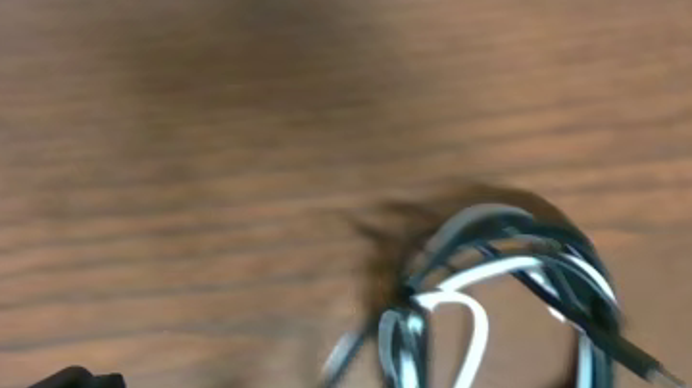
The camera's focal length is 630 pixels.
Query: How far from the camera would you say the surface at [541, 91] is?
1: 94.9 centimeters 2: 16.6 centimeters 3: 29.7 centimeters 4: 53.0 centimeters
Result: 3: 29.7 centimeters
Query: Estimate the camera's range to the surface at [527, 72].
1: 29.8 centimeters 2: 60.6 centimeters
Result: 1: 29.8 centimeters
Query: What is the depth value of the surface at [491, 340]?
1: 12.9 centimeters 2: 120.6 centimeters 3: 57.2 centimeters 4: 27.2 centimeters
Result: 4: 27.2 centimeters
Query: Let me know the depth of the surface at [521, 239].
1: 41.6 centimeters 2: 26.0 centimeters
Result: 2: 26.0 centimeters
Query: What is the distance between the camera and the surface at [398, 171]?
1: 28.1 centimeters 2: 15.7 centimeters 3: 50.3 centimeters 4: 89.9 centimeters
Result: 1: 28.1 centimeters
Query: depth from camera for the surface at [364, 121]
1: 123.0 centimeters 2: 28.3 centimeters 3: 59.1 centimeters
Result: 2: 28.3 centimeters
